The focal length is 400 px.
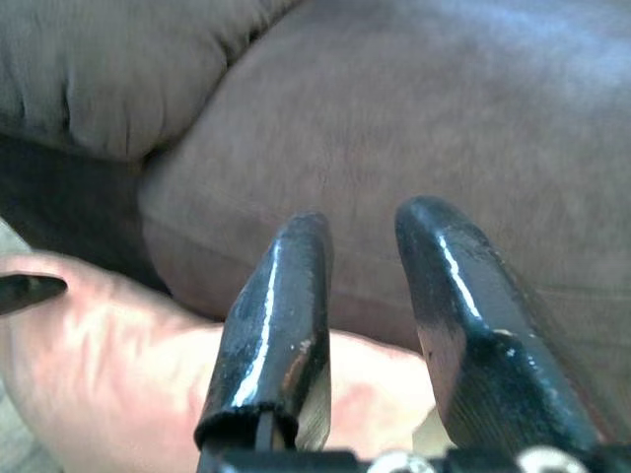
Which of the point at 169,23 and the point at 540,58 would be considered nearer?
the point at 169,23

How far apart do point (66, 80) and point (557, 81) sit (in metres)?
0.35

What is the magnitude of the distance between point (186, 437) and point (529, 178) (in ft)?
1.04

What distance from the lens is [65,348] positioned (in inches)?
12.72

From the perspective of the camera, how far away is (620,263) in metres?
0.25

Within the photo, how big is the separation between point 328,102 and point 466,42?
0.15 metres

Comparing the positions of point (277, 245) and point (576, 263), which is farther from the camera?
point (576, 263)

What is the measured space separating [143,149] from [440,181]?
0.21 meters

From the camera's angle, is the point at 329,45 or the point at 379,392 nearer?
the point at 379,392

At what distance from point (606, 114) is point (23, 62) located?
382mm

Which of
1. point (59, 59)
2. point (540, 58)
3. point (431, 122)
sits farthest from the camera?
point (540, 58)

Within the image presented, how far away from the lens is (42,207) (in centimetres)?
37.1

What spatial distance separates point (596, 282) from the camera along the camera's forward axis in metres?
0.26

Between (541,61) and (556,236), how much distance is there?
162mm

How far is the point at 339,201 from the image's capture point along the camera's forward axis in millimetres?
279

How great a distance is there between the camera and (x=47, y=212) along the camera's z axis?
0.38 metres

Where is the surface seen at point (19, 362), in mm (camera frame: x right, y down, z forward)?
(-244, 110, 326)

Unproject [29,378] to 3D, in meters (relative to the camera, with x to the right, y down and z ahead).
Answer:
(-0.234, 0.123, 0.324)

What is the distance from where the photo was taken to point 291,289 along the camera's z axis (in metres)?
0.06

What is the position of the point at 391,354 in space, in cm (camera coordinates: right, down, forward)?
(5.9, 9.4, 29.7)

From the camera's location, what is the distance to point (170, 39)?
0.893 feet

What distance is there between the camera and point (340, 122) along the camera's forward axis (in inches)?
11.67

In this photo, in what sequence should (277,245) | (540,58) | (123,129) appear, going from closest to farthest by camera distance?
(277,245)
(123,129)
(540,58)
